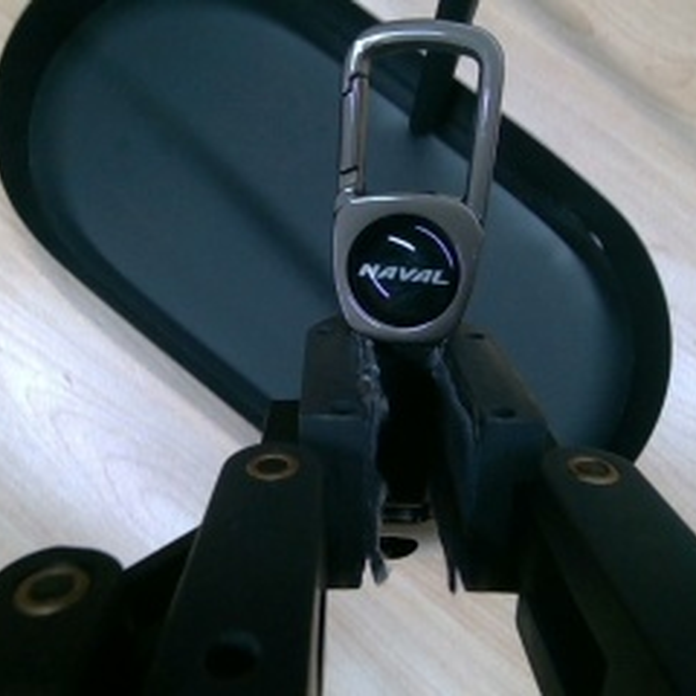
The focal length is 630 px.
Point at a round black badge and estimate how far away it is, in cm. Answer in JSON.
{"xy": [401, 268], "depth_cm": 7.9}
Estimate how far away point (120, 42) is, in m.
0.28
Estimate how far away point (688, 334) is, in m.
0.27
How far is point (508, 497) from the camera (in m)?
0.08
